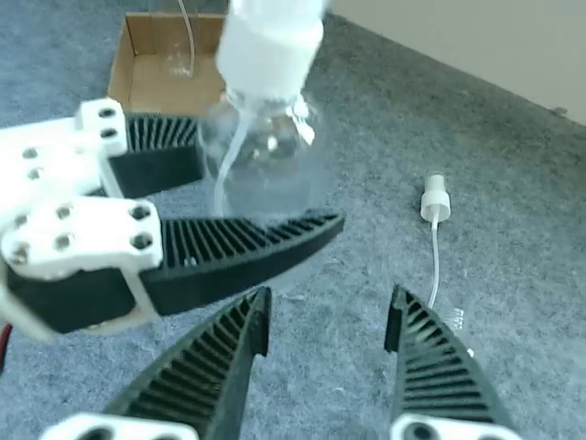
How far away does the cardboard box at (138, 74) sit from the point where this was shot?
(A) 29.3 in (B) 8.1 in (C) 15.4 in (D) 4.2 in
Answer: C
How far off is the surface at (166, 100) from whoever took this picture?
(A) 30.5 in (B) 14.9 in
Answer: B
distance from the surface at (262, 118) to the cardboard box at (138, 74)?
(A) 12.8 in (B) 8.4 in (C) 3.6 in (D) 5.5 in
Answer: A
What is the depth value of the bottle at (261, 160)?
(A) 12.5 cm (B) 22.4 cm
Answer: A
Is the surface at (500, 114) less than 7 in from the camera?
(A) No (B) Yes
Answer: A
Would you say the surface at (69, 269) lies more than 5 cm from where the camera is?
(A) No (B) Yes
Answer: B
